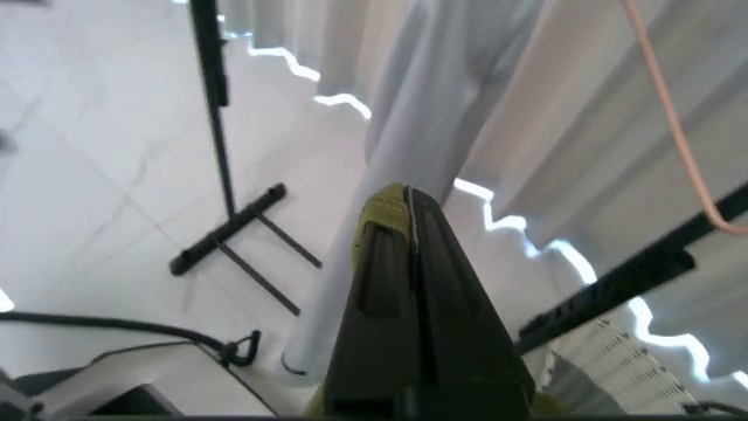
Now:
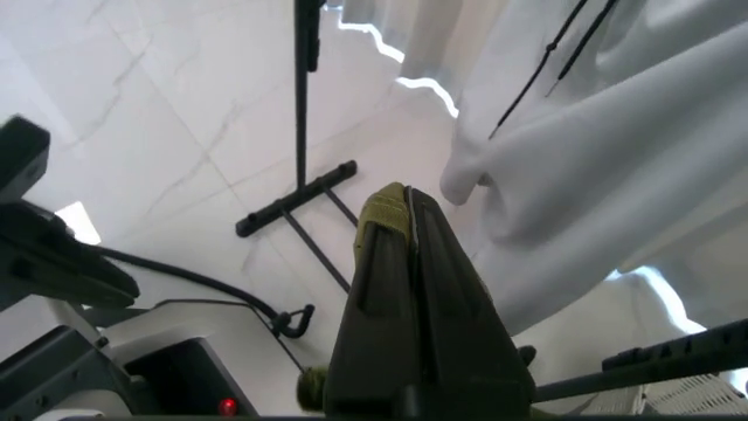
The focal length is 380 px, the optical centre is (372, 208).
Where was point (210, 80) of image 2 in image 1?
[121, 119]
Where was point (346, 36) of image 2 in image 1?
[258, 62]
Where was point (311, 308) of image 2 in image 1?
[258, 333]
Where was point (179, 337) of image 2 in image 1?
[121, 388]
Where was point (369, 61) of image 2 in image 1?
[286, 84]
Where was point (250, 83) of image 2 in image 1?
[165, 118]
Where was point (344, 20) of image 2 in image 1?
[254, 46]
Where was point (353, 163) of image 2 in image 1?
[281, 185]
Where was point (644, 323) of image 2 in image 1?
[562, 291]
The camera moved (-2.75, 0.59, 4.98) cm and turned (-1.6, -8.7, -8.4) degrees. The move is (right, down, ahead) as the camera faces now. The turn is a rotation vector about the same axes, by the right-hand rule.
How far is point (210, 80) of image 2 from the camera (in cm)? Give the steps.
In image 1: (121, 119)
Lens distortion: small
Corrected for the turn = (121, 119) rotated by (1.6, 8.7, 8.4) degrees = (210, 86)
Disparity in y = 86 - 80 = 6 px, too small to triangulate
Estimated depth ≈ 128.7 cm
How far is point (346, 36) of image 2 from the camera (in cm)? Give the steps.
In image 1: (258, 62)
Lens distortion: small
Corrected for the turn = (258, 62) rotated by (1.6, 8.7, 8.4) degrees = (340, 43)
Disparity in y = 43 - 36 = 7 px, too small to triangulate
Estimated depth ≈ 153.0 cm
